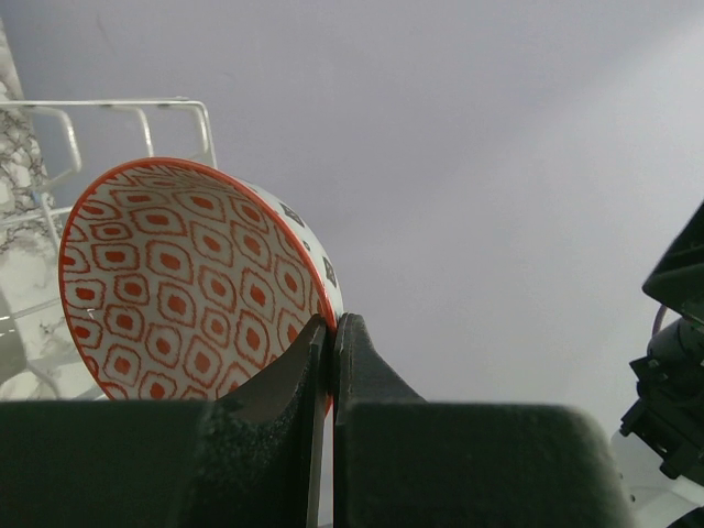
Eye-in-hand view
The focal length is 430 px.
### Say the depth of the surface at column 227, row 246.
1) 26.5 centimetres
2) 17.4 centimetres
2

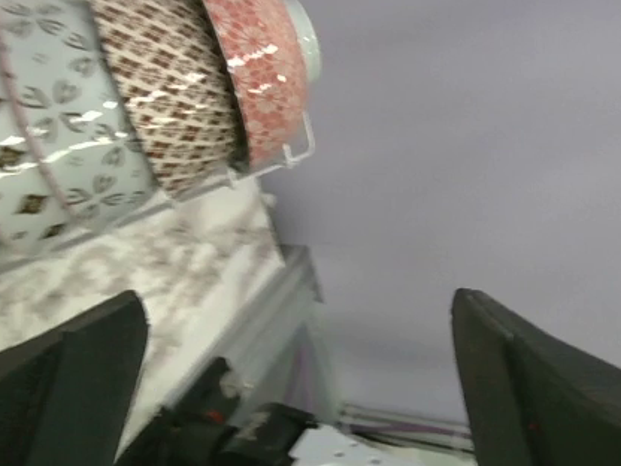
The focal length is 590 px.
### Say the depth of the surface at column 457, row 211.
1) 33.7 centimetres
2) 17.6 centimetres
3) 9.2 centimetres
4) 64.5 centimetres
4

